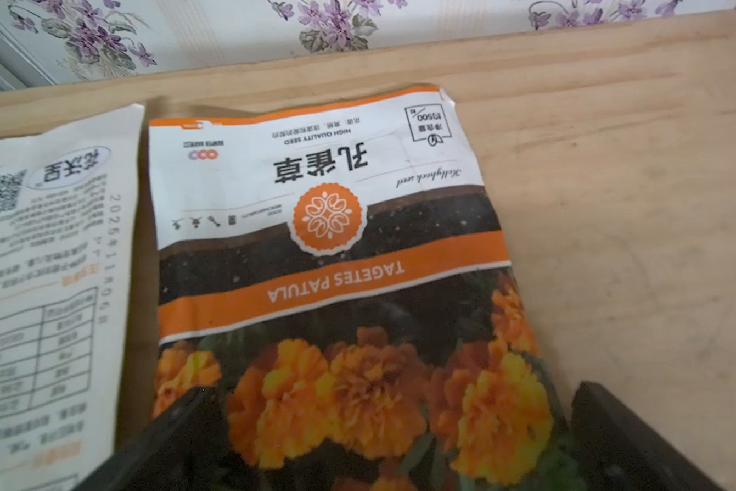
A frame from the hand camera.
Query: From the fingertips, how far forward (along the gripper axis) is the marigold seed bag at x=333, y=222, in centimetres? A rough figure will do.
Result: 4 centimetres
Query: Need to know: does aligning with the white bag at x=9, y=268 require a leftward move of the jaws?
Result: yes
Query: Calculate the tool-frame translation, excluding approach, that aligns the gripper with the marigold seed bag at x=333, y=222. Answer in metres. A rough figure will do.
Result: 0.02 metres left, then 0.03 metres up
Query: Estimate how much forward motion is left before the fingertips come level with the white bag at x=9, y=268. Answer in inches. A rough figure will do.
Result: 1 inch
